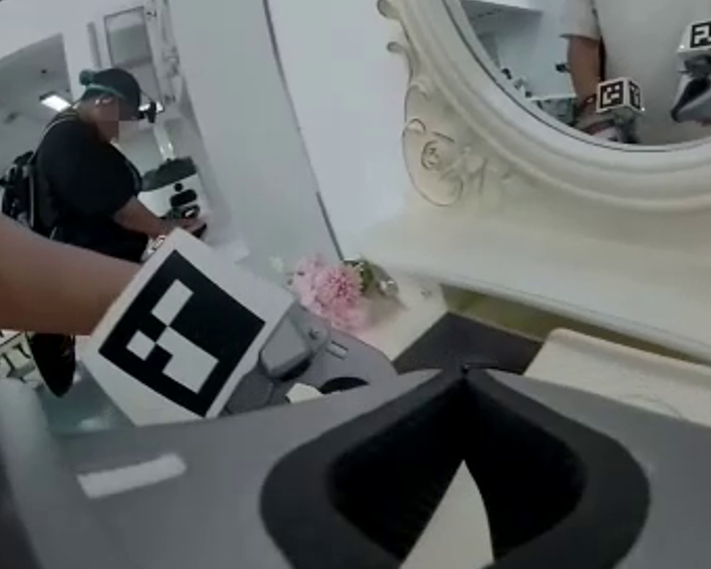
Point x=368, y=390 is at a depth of 99 millimetres.
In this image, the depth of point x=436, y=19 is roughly 271 millimetres.
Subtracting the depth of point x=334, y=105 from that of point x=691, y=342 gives -469 millimetres.
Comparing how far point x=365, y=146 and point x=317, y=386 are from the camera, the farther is point x=365, y=146.
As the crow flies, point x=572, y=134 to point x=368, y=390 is 307 millimetres.
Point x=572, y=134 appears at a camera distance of 237 millimetres.
